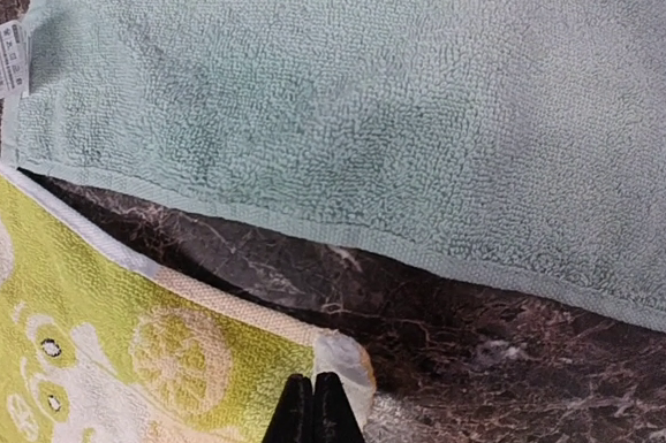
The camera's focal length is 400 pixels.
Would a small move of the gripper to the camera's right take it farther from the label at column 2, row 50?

Yes

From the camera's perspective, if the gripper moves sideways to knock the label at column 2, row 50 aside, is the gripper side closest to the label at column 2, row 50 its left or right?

Left

